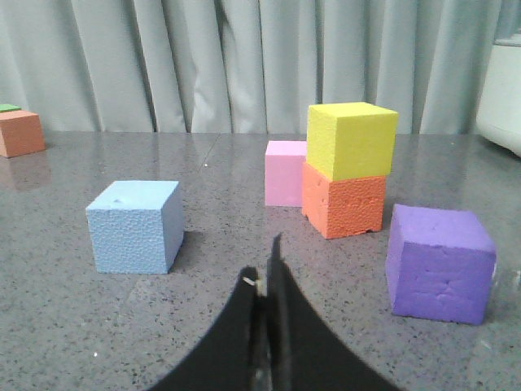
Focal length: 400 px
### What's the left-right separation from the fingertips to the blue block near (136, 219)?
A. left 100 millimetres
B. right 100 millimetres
A

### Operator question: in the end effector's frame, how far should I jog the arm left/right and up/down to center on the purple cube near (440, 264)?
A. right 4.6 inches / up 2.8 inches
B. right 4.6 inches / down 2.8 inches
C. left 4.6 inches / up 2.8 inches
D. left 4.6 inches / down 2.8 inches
B

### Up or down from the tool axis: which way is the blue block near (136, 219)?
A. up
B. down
B

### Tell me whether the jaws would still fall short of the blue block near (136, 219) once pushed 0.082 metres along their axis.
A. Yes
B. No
A

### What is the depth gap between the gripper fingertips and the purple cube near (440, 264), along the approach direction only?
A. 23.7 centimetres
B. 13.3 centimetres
B

